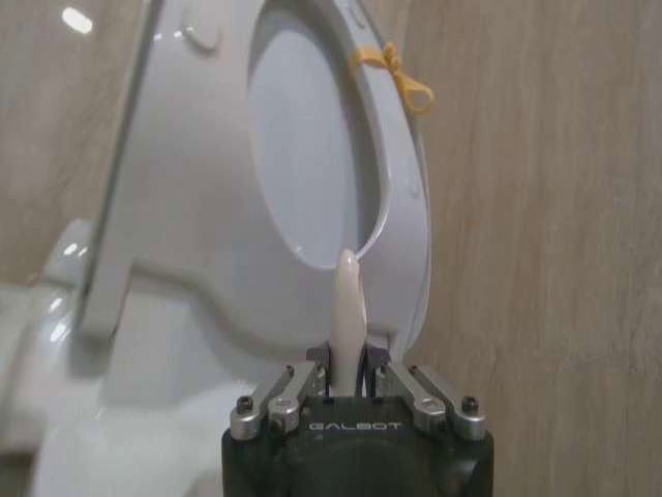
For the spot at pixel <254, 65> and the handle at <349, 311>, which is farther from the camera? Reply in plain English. The spot at pixel <254, 65>.
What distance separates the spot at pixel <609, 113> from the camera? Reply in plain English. It's 0.582 meters away.
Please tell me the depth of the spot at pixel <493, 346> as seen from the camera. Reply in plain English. Depth: 0.652 meters.
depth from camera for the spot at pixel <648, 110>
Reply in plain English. Estimated at 0.541 meters.
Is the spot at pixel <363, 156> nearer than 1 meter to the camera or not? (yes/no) yes
